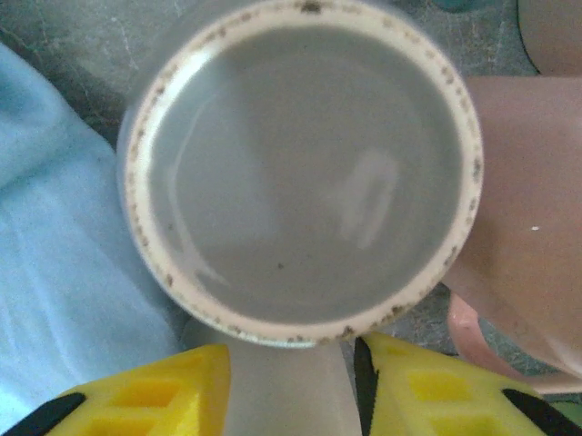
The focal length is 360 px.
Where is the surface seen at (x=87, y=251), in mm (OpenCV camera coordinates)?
(-62, 10, 111)

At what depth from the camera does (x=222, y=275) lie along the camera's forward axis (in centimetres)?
5.5

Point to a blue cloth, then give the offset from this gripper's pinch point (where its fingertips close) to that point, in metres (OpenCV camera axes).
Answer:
(55, 272), offset (-0.072, -0.018, 0.015)

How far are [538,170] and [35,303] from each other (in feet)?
0.459

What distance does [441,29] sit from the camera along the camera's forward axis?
0.141m

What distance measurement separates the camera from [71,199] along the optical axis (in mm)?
110

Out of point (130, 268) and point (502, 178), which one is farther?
point (130, 268)

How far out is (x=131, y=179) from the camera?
0.048m

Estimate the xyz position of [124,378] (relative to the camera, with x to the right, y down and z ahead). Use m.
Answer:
(-0.032, 0.032, 0.071)

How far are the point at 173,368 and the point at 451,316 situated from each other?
13.8 centimetres

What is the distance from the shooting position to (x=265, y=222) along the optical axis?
0.054 m

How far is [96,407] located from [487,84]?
13.8cm

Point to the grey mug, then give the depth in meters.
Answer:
(299, 164), 0.052 meters

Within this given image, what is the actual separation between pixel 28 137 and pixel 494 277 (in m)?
0.131

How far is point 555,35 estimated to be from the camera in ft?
0.439

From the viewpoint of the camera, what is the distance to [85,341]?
113 mm

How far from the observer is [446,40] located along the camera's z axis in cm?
14.2

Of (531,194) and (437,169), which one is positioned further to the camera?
(531,194)

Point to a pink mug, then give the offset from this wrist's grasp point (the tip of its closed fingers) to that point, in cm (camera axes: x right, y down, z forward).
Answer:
[533,200], offset (5.2, -3.9, -1.7)
